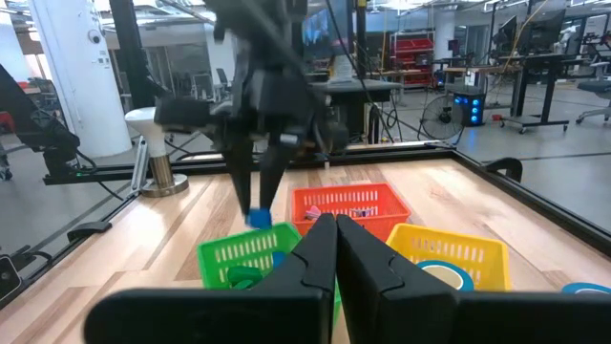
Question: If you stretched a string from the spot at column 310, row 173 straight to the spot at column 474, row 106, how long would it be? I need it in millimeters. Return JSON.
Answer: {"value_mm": 3521}

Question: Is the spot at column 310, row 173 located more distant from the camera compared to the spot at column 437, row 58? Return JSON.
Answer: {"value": false}

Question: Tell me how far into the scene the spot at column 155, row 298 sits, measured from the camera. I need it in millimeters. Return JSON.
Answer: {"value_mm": 35}

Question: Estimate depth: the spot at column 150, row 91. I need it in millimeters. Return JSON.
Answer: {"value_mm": 684}

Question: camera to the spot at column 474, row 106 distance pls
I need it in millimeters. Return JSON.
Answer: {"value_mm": 3563}

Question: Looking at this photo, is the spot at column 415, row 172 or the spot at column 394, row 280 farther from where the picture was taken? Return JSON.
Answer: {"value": "spot at column 415, row 172"}

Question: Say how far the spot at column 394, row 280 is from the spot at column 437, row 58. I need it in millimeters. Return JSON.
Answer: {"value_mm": 4626}

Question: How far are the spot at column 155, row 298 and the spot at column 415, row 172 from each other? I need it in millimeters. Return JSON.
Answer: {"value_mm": 702}

